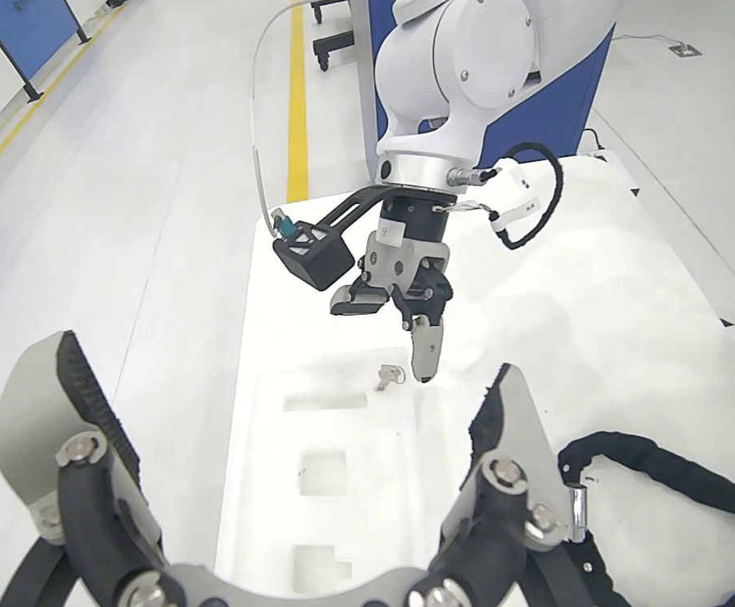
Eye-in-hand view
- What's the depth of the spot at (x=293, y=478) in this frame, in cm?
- 38.7 centimetres.
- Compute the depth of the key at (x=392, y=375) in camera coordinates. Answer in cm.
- 45.0 centimetres.
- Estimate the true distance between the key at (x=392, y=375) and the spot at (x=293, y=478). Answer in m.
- 0.158 metres.
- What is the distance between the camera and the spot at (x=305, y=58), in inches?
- 102.4 inches.
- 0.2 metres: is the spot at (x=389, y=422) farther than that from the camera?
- Yes.
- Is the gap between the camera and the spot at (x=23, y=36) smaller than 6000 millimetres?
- Yes.
